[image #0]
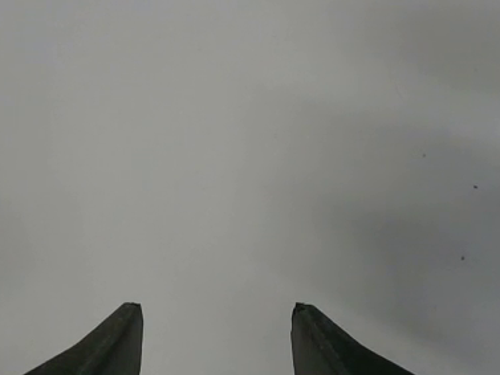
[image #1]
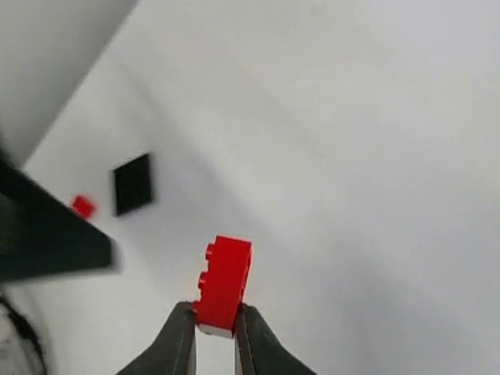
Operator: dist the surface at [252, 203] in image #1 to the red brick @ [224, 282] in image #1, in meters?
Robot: 0.263 m
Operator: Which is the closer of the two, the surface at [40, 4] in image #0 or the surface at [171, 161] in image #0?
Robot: the surface at [171, 161] in image #0
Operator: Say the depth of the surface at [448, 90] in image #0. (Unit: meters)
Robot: 0.257 m
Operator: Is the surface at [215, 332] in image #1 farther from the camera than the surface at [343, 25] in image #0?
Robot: no
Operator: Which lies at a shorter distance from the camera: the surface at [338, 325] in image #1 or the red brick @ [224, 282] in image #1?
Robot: the red brick @ [224, 282] in image #1
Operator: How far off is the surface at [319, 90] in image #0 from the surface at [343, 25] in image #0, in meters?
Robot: 0.035 m
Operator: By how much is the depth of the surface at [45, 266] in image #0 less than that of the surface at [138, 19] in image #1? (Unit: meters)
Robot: 0.082 m
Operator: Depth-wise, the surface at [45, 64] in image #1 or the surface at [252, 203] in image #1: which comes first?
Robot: the surface at [252, 203] in image #1
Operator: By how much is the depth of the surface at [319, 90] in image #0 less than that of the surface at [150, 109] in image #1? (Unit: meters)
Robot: 0.193 m
